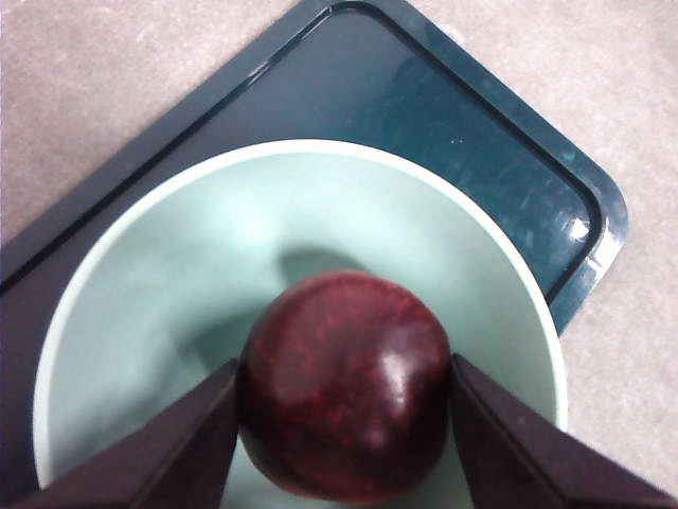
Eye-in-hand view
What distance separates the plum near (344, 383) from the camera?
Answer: Looks like 0.104 m.
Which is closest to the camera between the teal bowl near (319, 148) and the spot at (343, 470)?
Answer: The spot at (343, 470), I think.
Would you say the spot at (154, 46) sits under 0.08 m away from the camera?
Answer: No.
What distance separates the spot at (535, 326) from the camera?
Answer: It's about 0.123 m away.
